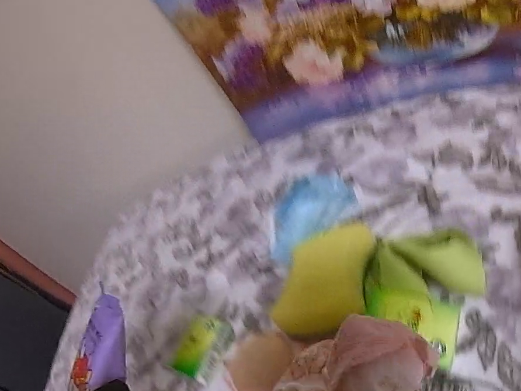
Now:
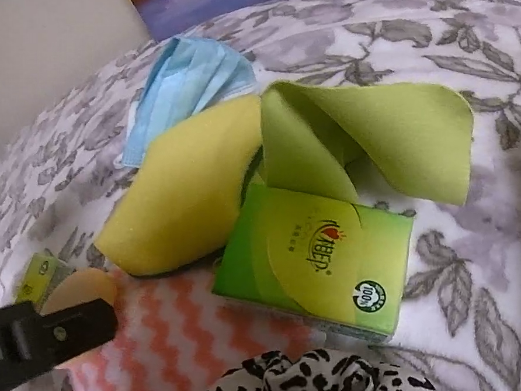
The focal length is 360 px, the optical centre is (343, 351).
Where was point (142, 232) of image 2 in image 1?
[305, 312]
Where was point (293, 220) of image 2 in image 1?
[396, 310]
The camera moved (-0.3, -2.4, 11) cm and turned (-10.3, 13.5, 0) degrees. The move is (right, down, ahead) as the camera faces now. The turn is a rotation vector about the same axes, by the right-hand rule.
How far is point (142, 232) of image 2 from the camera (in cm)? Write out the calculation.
Same point in image 1: (305, 312)
Lens distortion: too large to triangulate
Depth by eye ~ 12.8 cm
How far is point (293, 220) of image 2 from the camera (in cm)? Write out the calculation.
Same point in image 1: (396, 310)
Lens distortion: too large to triangulate
Depth by eye ~ 11.7 cm
